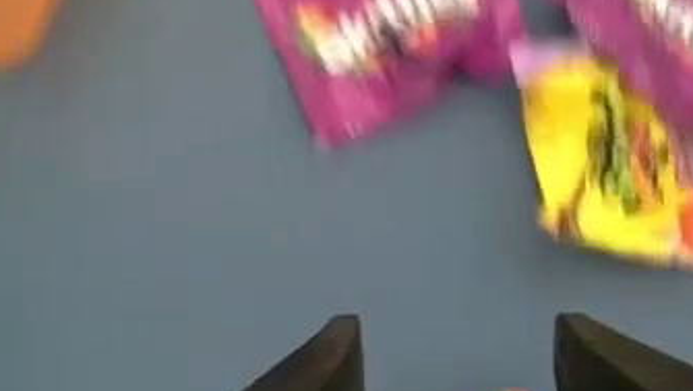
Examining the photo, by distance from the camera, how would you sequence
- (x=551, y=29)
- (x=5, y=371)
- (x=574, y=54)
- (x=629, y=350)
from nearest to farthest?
(x=629, y=350) → (x=5, y=371) → (x=574, y=54) → (x=551, y=29)

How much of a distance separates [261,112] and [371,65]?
0.123 ft

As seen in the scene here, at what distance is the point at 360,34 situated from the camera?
21.8 centimetres

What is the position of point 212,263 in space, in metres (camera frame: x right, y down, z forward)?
(-0.039, 0.020, 0.198)

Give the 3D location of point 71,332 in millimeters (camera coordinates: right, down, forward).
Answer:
(-77, 38, 190)

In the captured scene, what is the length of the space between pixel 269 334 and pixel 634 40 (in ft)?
0.480

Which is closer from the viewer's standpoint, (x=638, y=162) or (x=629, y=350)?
(x=629, y=350)

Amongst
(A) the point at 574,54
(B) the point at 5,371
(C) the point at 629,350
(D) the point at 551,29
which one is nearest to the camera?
(C) the point at 629,350

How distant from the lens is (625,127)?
200 mm

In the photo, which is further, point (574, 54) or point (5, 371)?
point (574, 54)

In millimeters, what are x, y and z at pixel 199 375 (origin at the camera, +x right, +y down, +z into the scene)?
(-41, 50, 187)

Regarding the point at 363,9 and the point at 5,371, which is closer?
the point at 5,371

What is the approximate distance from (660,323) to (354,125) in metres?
0.112

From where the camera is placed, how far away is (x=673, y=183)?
199mm

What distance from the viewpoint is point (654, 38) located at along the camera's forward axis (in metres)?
0.214

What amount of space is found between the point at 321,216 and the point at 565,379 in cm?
11.8

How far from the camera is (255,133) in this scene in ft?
0.696

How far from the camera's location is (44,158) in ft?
0.680

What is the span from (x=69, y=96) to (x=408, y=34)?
0.351 feet

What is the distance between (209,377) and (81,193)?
0.067 meters

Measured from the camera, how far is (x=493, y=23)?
0.724 feet

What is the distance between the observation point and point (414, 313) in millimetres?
195

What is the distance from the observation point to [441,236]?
0.203 metres
